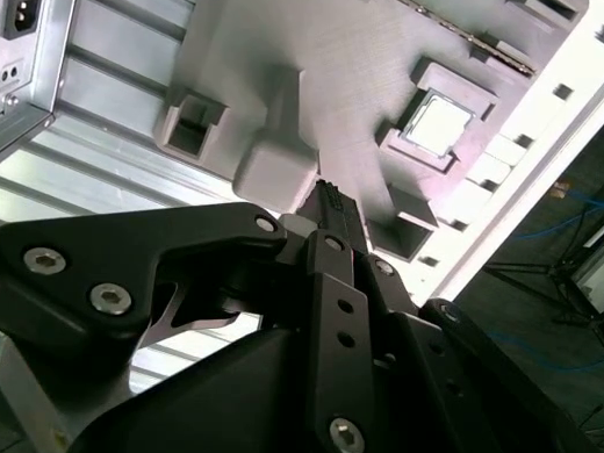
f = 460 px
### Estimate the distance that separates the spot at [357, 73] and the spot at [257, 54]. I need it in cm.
6.6 cm

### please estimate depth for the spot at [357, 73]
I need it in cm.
30.6 cm

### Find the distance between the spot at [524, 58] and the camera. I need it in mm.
279 mm

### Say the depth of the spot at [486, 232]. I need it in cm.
38.4 cm

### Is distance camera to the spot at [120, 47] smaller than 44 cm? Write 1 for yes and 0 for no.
1

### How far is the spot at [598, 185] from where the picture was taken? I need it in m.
1.323 m

